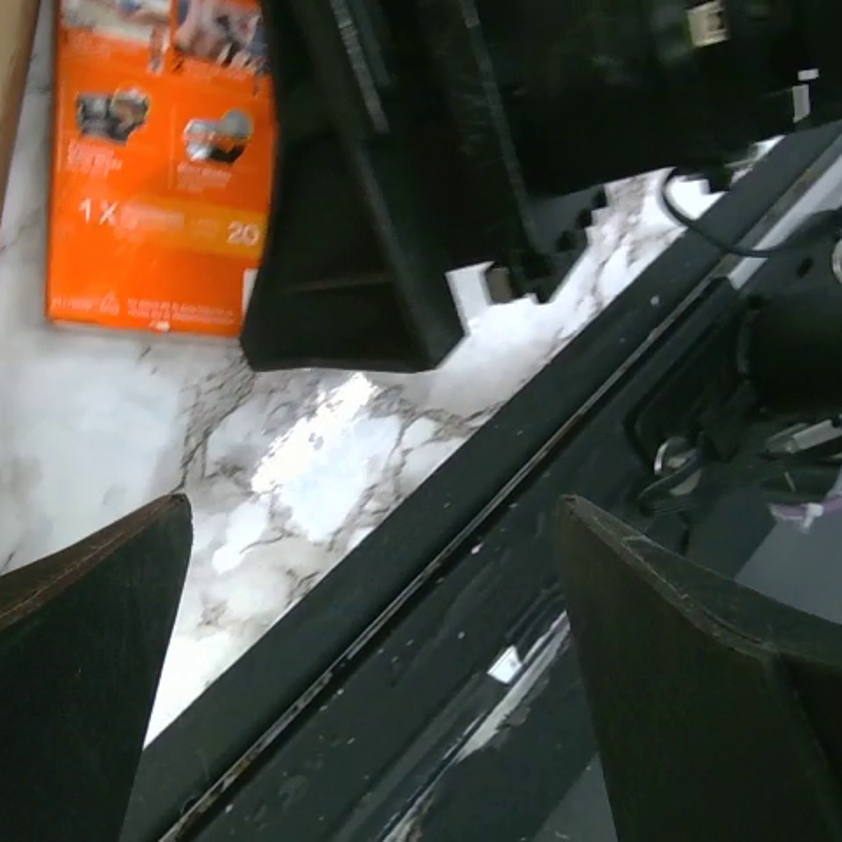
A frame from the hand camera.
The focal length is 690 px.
what sideways move puts the gripper in line with the Scrub Daddy pack?
1) right 6.7 centimetres
2) left 6.7 centimetres
-> 2
fingertips to the Scrub Daddy pack, forward component along the gripper's axis only?
1) 11.8 centimetres
2) 5.9 centimetres
-> 1
